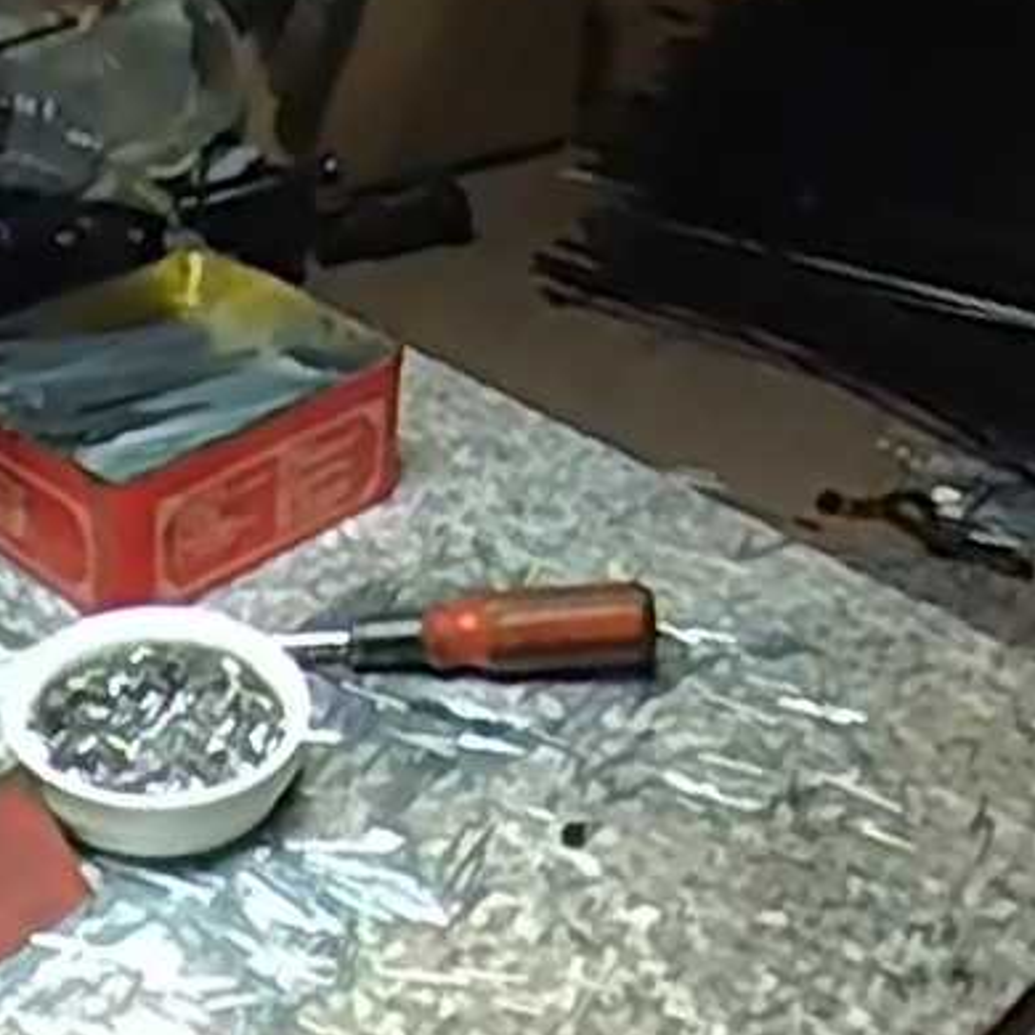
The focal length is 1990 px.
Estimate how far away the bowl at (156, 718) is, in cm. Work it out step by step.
Opposite edges: (1, 731), (310, 731)
True size ≈ 7.6 cm
Apparent size = 310 - 1 = 309 px
Depth = focal length * true size / apparent size = 1990 * 7.6 / 309 = 48.9 cm
